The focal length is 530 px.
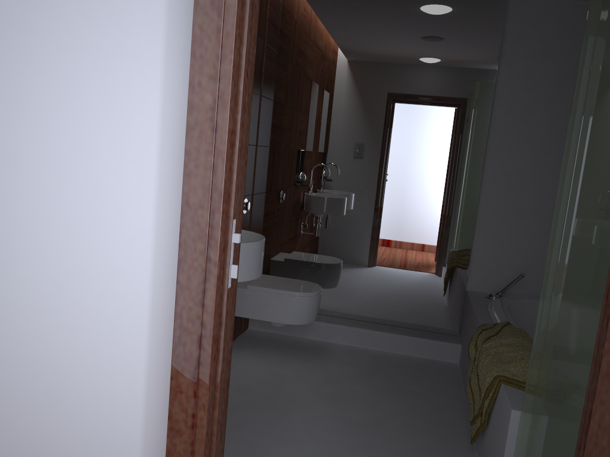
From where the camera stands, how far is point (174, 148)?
3.40ft

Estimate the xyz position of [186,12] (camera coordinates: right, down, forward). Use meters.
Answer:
(-0.22, -0.41, 1.00)

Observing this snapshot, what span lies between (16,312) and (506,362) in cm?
184

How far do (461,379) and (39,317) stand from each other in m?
2.64

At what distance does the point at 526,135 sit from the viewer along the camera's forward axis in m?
3.35

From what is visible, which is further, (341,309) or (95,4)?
(341,309)

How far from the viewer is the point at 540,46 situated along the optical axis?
327 cm

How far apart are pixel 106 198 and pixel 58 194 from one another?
4.5 inches

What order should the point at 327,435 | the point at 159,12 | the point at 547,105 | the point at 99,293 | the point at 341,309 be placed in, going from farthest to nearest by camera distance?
the point at 341,309, the point at 547,105, the point at 327,435, the point at 99,293, the point at 159,12

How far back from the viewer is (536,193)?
338 cm

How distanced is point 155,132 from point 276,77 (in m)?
2.71

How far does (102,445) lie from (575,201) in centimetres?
146

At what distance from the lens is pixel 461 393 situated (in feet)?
9.80

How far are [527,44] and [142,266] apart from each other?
3.05 metres

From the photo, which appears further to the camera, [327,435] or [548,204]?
[548,204]

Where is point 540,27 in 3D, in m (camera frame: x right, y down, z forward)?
(1.45, -1.24, 3.26)

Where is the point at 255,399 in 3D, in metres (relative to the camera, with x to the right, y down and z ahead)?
(-0.25, 0.87, 2.68)

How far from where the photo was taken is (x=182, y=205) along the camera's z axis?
0.99 metres

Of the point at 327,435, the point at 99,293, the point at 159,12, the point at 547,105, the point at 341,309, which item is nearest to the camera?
the point at 159,12

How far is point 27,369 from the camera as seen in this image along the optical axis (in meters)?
1.17

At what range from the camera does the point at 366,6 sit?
3.44m

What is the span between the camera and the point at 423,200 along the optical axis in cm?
351

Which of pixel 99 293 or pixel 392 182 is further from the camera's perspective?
pixel 392 182
